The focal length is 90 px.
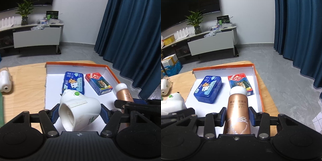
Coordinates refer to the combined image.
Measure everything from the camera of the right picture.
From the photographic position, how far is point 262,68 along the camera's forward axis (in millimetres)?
1075

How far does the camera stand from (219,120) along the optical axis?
9.0 cm

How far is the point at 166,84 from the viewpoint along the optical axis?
0.28 meters

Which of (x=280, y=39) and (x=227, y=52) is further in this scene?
(x=227, y=52)

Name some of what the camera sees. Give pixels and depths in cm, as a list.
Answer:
- copper bottle (238, 114): 11.4 cm

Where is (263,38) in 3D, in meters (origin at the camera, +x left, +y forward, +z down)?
(-0.415, 1.566, -0.781)

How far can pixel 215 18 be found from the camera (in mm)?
1232

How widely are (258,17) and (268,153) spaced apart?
1696 mm

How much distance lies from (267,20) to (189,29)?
134.6 centimetres

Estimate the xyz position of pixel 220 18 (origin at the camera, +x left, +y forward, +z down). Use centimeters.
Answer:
(32.1, 118.3, -98.0)

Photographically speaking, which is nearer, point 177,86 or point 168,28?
point 177,86

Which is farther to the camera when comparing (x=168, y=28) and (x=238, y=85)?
(x=168, y=28)

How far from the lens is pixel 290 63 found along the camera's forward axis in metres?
1.16

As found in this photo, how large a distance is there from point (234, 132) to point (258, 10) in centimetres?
167.6

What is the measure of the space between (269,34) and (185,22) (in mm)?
1512

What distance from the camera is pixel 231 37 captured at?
1.07 meters

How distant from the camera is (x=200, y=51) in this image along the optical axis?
1117mm

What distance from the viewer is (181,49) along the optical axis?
1.16m
